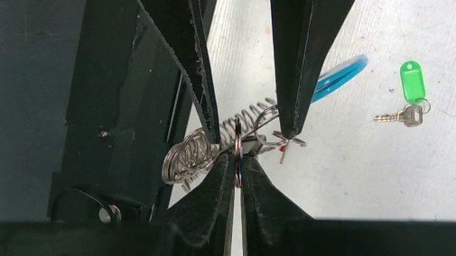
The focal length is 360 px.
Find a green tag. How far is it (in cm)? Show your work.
Pixel: (412, 75)
Opposite edges: (409, 61), (416, 102)
Size in pixels = √((416 − 409)² + (102 − 61)²) = 42 px
True size ≈ 4.7 cm
Distance = focal length × true size / size in pixels = 360 × 4.7 / 42 = 40.3 cm
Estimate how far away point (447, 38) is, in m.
0.391
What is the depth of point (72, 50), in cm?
44.5
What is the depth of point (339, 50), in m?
0.407
